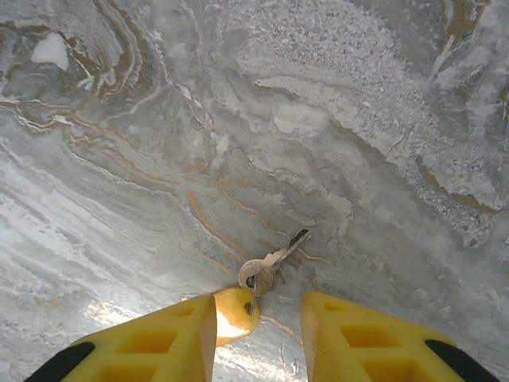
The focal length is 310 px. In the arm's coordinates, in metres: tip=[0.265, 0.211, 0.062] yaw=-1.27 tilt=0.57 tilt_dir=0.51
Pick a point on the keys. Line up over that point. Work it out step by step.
Keys: pixel (269, 267)
Going straight down, the gripper lands at: (272, 282)
Error right in the image ≈ -0.001 m
Error up in the image ≈ 0.007 m
Image right, in the arm's axes = (cos(yaw), sin(yaw)) = (cos(-1.27), sin(-1.27)) = (0.296, -0.955)
Image up, in the arm's axes = (-sin(yaw), cos(yaw)) = (0.955, 0.296)
Move = error right × image right + error up × image up = -0.001 × (0.296, -0.955) + 0.007 × (0.955, 0.296) = (0.006, 0.003) m
Target = tip + move = (0.265, 0.211) + (0.006, 0.003) = (0.271, 0.214) m
Distance to move = √(0.006² + 0.003²) = 0.007 m
Lined up before the move (within 0.02 m)? 0.007 < 0.02, so yes
